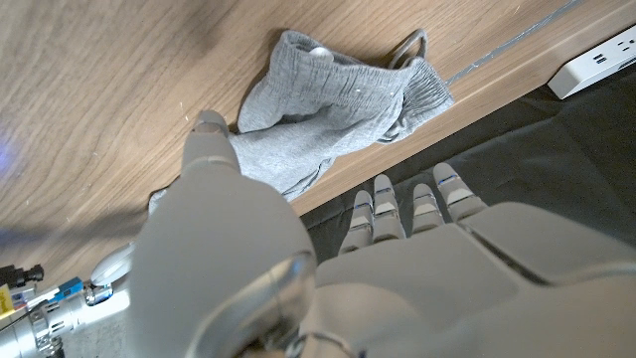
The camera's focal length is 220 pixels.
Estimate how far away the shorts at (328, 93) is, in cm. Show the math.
Actual span ≈ 13.2 cm
Edge pixels: (294, 31), (359, 149)
Apparent span = √((359 − 294)² + (149 − 31)²) = 135 px
Distance = focal length × actual span / apparent span = 220 × 13.2 / 135 = 21.5 cm
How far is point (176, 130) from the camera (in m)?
0.229
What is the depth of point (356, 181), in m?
0.605
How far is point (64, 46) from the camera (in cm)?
13.8
